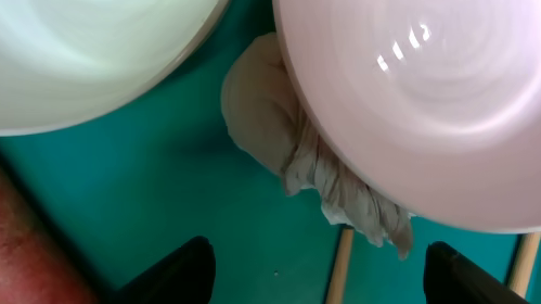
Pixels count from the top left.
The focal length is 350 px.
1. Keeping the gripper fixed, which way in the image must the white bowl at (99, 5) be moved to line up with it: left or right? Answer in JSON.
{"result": "right"}
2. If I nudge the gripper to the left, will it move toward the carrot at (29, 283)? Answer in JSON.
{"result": true}
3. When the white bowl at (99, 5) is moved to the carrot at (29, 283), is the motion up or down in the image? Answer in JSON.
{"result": "down"}
